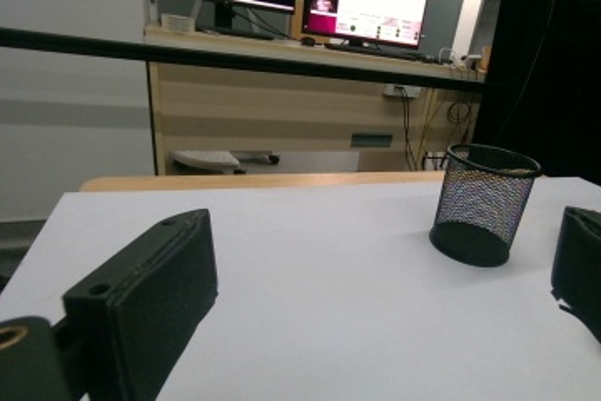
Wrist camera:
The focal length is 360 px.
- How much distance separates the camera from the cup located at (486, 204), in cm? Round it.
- 33 cm.
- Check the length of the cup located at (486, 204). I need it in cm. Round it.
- 12 cm end to end.
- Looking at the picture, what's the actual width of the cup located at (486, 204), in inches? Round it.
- roughly 3 in
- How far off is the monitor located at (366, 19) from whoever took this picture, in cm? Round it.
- 171 cm from the camera.
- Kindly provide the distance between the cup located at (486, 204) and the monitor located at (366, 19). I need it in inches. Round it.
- Roughly 64 in.
